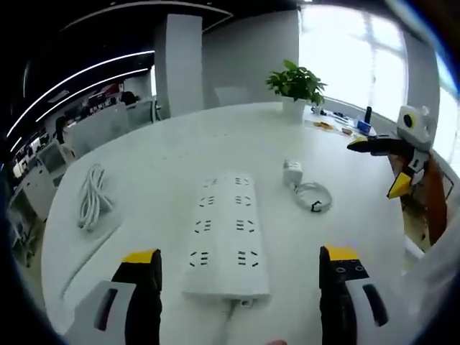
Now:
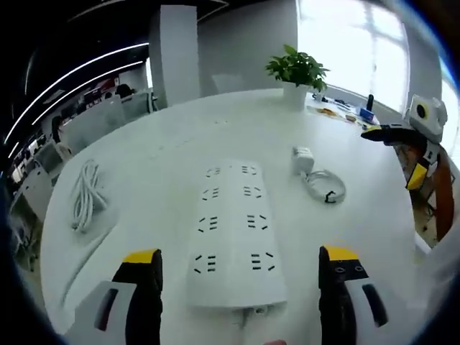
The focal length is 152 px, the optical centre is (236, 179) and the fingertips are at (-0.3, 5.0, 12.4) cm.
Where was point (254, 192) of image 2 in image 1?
[244, 200]
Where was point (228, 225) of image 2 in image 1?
[220, 227]
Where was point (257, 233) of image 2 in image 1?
[245, 235]
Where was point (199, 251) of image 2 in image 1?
[194, 248]
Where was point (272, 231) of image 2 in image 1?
[258, 233]
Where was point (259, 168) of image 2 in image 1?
[251, 180]
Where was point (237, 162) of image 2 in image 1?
[232, 174]
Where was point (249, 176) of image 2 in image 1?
[241, 187]
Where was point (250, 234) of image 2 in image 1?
[238, 236]
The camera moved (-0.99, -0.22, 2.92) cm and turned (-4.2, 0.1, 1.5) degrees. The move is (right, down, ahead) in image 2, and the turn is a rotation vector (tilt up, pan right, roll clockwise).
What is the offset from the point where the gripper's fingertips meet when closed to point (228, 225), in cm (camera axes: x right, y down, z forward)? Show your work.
Same point in image 1: (220, 227)
Lens distortion: too large to triangulate
Depth by eye ≈ 15.2 cm
Right of the camera = (x − centre x) × depth ÷ focal length = (228 − 236) × 15.2 ÷ 152 = -0.8 cm
Down from the camera = (y − centre y) × depth ÷ focal length = (225 − 179) × 15.2 ÷ 152 = 4.6 cm
Offset = (right, down, depth) − fingertips = (-0.8, 4.6, 15.2) − (-0.3, 5.0, 12.4) = (-0.5, -0.4, 2.8) cm
Between the fingers? no
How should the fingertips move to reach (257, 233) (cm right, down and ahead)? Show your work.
Same point in image 1: (245, 235)
Lens distortion: too large to triangulate
Depth by eye ≈ 14.8 cm
Right of the camera ≈ 2.2 cm
Down from the camera ≈ 5.5 cm
Offset = (right, down, depth) − fingertips = (2.2, 5.5, 14.8) − (-0.3, 5.0, 12.4) = (2.5, 0.5, 2.4) cm
Between the fingers? no
